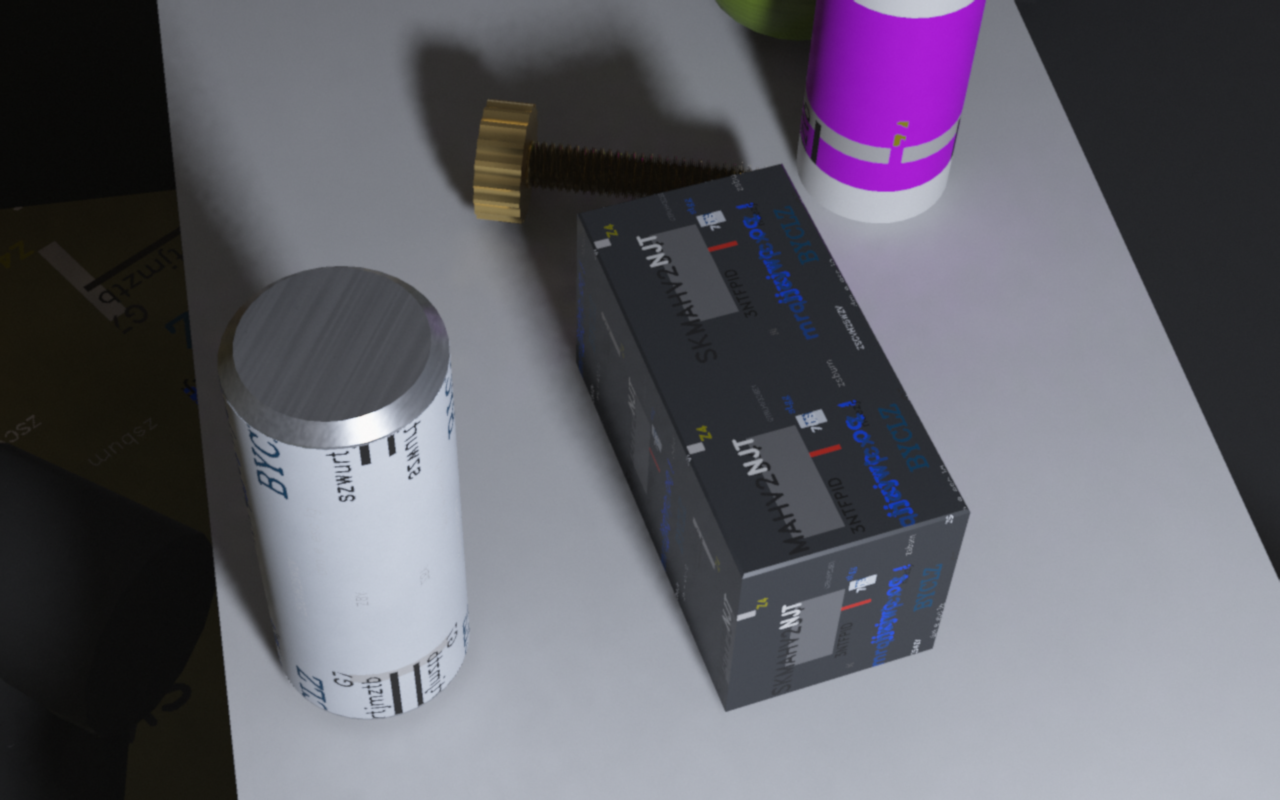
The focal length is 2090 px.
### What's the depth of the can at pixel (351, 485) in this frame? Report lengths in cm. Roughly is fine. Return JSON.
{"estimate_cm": 48}

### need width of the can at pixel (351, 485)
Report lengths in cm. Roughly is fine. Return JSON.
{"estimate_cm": 5}

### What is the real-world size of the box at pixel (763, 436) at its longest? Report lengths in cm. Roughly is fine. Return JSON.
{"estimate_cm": 15}

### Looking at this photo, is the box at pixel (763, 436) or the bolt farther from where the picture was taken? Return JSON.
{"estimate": "bolt"}

